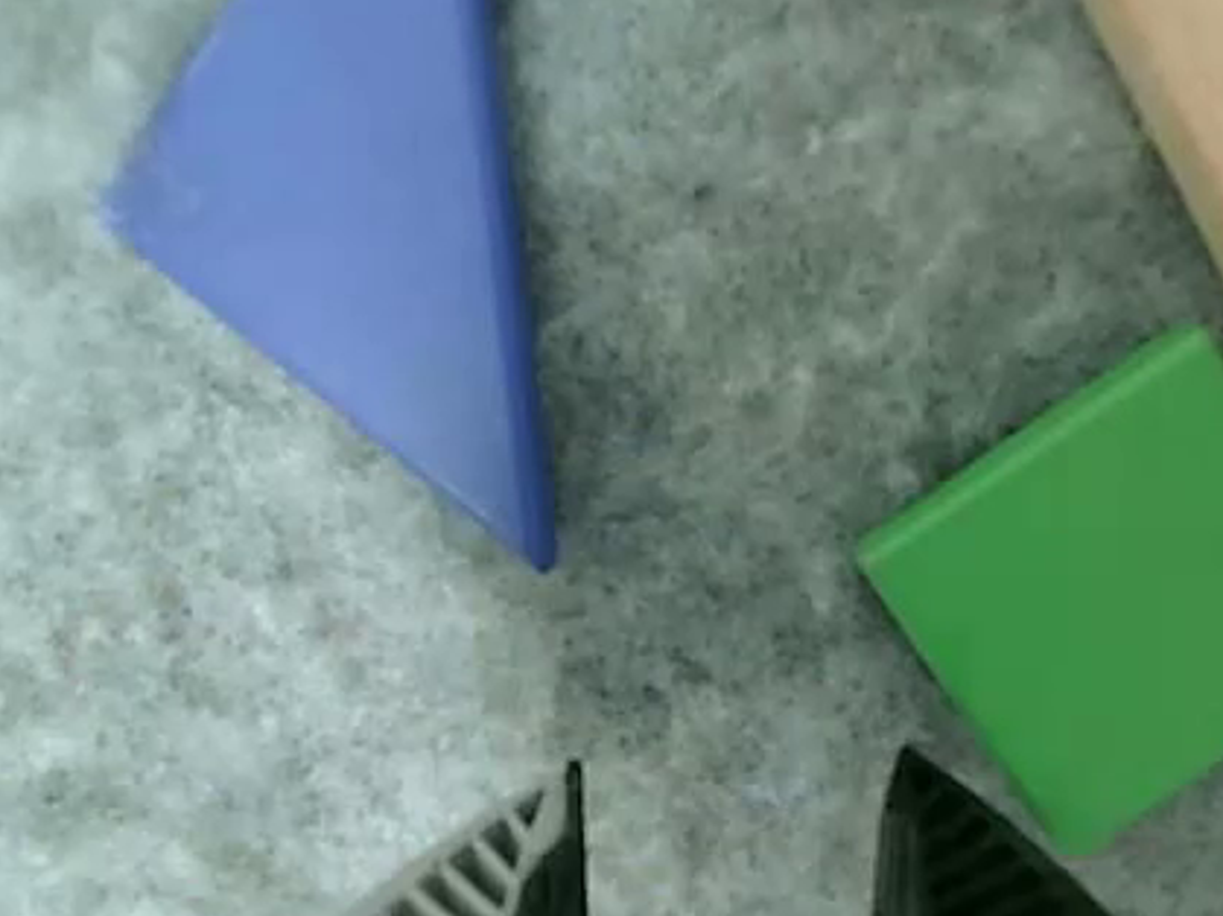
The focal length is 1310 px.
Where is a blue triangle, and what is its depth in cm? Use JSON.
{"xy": [363, 211], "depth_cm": 11.1}
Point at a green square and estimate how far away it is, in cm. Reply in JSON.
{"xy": [1119, 587], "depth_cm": 11.9}
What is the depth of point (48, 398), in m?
0.123
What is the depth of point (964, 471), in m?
0.119
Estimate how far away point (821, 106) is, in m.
0.118
